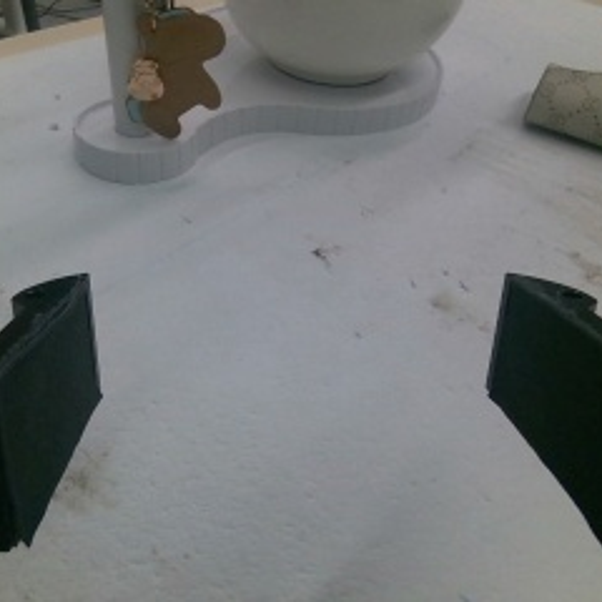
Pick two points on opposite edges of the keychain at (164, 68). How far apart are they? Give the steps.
True span ≈ 3.1 cm
Edge pixels: (132, 66), (205, 72)
Span in the image = sqrt((205 - 132)^2 + (72 - 66)^2) = 73 px
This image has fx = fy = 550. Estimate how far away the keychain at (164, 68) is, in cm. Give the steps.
Depth = focal length * true span / span in the image = 550 * 3.1 / 73 = 23.4 cm
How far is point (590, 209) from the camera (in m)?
0.273
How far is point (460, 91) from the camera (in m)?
0.370
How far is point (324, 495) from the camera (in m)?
0.153
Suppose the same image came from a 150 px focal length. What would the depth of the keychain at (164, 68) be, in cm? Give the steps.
Depth = focal length * true span / span in the image = 150 * 3.1 / 73 = 6.4 cm
